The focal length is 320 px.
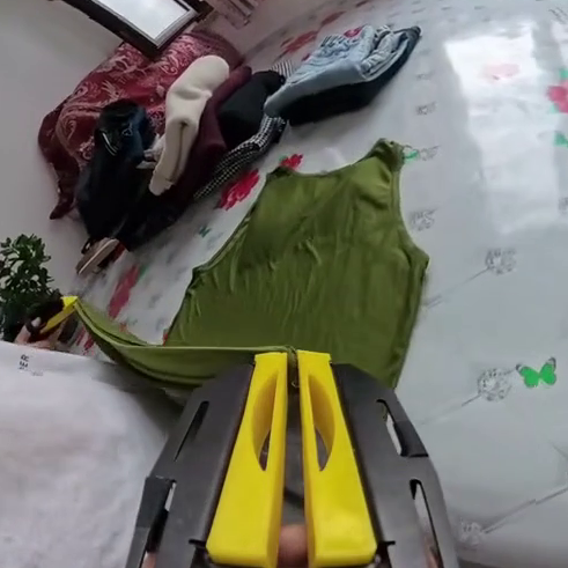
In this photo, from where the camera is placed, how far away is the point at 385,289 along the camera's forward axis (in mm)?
362

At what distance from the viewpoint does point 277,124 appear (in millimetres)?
807

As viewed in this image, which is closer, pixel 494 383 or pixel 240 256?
pixel 494 383

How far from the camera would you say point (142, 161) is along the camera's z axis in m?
0.822

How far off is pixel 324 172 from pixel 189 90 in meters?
0.440

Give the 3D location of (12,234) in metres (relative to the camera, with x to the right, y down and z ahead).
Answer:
(-1.303, -0.319, 1.263)

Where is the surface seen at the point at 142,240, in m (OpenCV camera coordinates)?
(-0.471, -0.163, 1.047)

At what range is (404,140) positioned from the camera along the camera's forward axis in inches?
19.76

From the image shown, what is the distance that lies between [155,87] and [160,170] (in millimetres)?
956

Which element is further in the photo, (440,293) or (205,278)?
(205,278)

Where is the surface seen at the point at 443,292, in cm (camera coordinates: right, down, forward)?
(16.9, 0.3, 32.4)

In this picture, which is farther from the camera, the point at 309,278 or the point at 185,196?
the point at 185,196

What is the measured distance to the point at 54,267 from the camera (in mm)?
1407

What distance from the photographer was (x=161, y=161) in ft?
2.594

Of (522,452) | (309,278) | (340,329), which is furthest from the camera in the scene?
(309,278)

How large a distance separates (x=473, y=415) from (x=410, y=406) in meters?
0.061

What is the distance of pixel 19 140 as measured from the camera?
1291 millimetres

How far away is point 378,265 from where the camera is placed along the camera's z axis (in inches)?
15.21

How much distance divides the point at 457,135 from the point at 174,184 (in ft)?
2.273

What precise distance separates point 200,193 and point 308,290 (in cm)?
59.0

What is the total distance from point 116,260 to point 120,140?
1.917 ft

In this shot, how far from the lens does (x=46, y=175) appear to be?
1.404 m

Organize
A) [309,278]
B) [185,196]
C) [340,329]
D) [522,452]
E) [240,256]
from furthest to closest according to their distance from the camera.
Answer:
1. [185,196]
2. [240,256]
3. [309,278]
4. [340,329]
5. [522,452]
